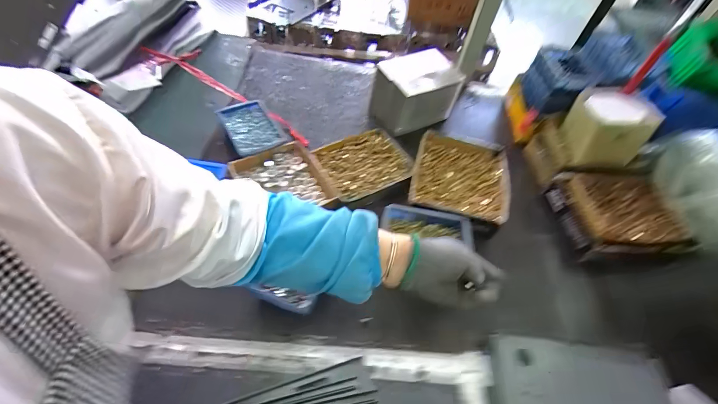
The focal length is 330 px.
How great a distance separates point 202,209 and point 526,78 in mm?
799

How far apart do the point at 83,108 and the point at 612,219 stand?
0.783 metres

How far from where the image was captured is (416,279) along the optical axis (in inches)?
16.46

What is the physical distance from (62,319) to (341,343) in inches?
13.74

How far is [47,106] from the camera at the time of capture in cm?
18.2

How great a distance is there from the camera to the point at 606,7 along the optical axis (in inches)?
63.40

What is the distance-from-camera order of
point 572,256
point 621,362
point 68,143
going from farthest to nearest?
point 572,256, point 621,362, point 68,143

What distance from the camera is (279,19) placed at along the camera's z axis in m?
1.427

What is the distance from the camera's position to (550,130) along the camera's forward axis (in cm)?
73.2

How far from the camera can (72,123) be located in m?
0.189

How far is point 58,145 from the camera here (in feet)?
0.595

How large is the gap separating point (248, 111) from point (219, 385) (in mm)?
509

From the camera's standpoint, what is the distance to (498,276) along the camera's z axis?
1.504 ft

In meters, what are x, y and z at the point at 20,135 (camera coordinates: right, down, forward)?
(-0.171, -0.034, 0.168)

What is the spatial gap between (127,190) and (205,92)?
60.0 centimetres

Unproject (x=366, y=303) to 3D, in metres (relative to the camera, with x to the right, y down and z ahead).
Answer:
(0.011, 0.155, 0.506)

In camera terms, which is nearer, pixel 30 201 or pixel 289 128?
pixel 30 201

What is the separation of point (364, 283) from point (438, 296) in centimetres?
11.6

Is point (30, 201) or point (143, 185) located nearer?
point (30, 201)

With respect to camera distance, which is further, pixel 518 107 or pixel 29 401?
pixel 518 107

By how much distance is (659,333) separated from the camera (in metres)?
0.599

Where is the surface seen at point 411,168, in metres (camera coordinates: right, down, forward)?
(0.104, -0.067, 0.655)

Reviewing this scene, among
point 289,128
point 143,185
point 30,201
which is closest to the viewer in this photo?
point 30,201
